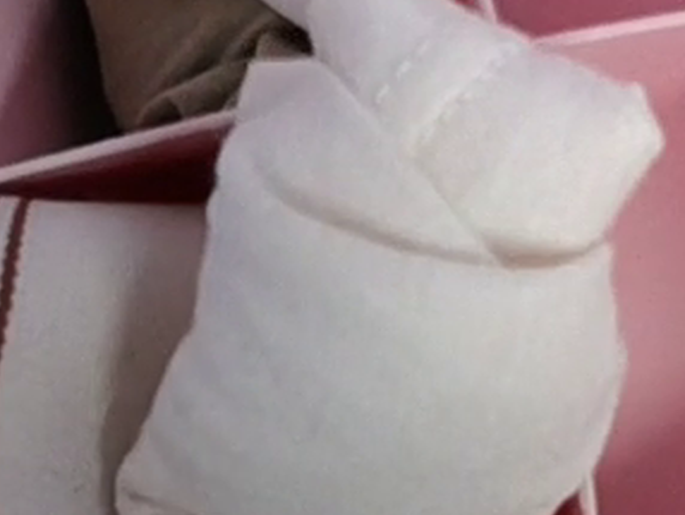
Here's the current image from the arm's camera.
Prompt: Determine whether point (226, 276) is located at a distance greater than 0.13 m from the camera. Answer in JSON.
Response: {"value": false}

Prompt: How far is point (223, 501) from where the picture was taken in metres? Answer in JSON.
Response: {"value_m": 0.061}

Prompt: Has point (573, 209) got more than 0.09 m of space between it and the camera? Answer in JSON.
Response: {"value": false}

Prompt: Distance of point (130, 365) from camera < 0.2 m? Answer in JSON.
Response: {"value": true}

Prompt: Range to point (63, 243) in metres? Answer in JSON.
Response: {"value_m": 0.074}

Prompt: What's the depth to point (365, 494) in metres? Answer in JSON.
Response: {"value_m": 0.061}

